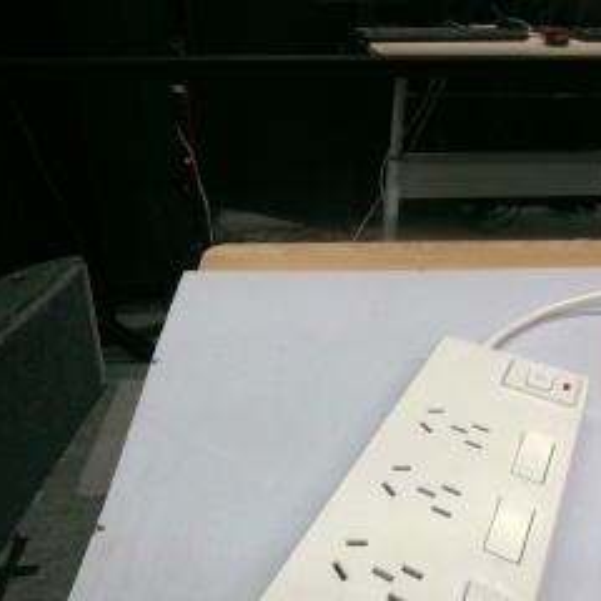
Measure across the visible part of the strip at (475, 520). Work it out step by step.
Physical size ~ 8.7 cm
Edges: (368, 445), (543, 568)
Size in the image = sqrt((543 - 368)**2 + (568 - 445)**2) = 214 px
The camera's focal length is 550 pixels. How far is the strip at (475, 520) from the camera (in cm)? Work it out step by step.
Depth = focal length * physical size / size in the image = 550 * 8.7 / 214 = 22.4 cm
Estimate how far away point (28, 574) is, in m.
0.974
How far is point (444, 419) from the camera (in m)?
0.275
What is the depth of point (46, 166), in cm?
128.0
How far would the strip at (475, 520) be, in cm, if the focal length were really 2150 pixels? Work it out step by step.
Depth = focal length * physical size / size in the image = 2150 * 8.7 / 214 = 87.4 cm
